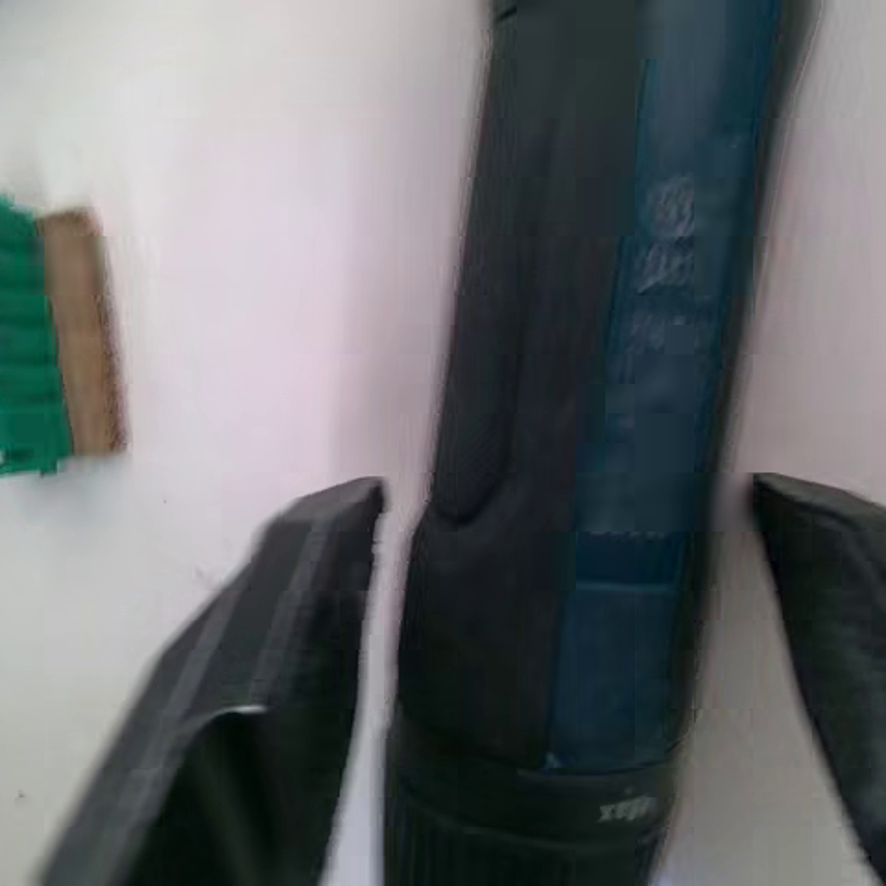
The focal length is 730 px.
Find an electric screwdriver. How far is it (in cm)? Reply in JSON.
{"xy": [550, 637], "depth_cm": 8.0}
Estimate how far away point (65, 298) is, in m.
0.13
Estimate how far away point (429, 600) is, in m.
0.09
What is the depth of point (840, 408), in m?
0.10
